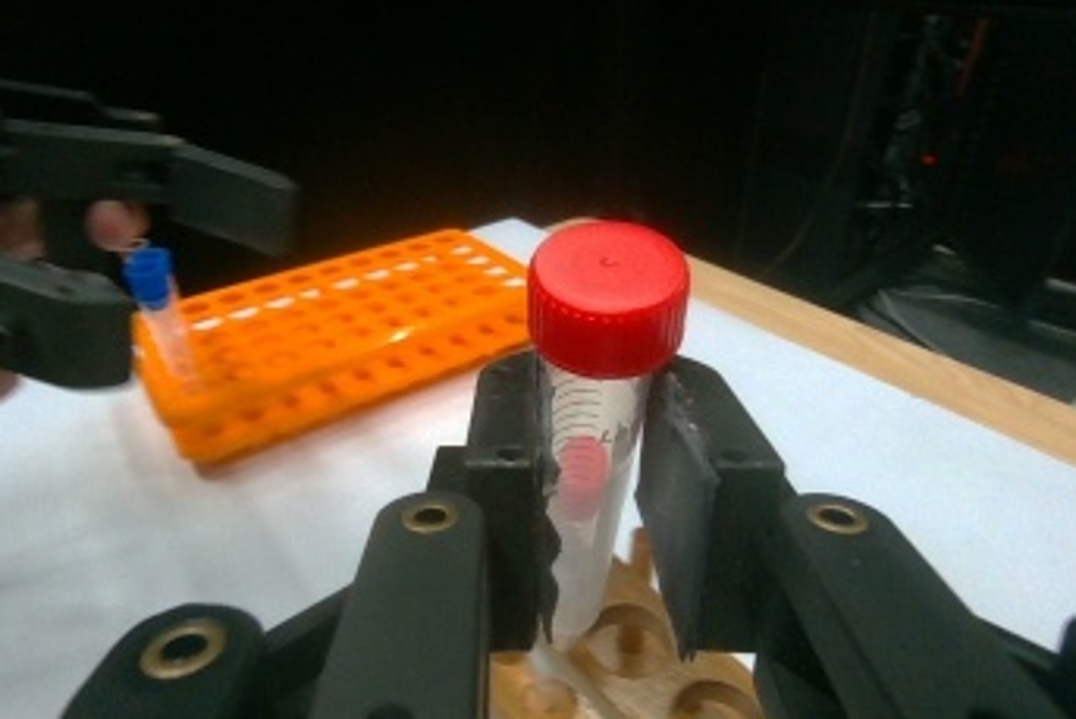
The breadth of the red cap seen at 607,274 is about 1.7cm.
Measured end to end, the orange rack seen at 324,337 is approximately 24.0cm.
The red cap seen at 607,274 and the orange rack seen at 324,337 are 34.4cm apart.
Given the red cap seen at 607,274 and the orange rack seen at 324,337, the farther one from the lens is the orange rack.
